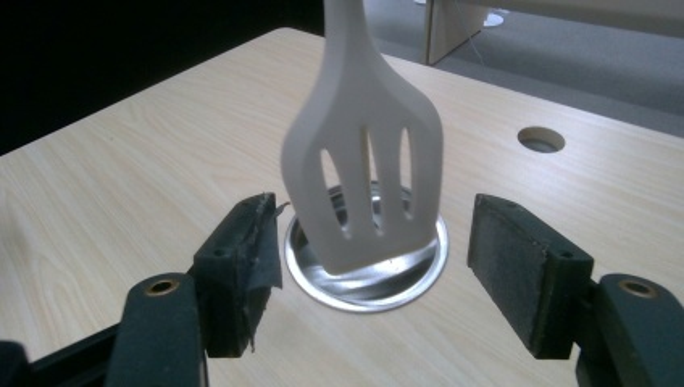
[INFO] distance to pixel (x=439, y=58) minus distance to the white blade near (x=363, y=173): 190.5 centimetres
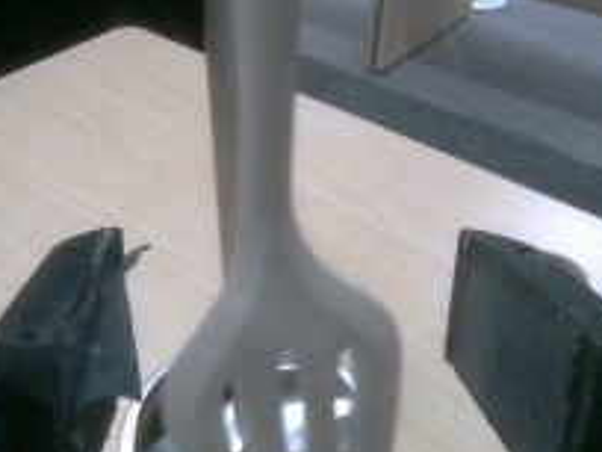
[INFO] distance to pixel (x=559, y=60) minus distance to pixel (x=576, y=373): 219.5 centimetres
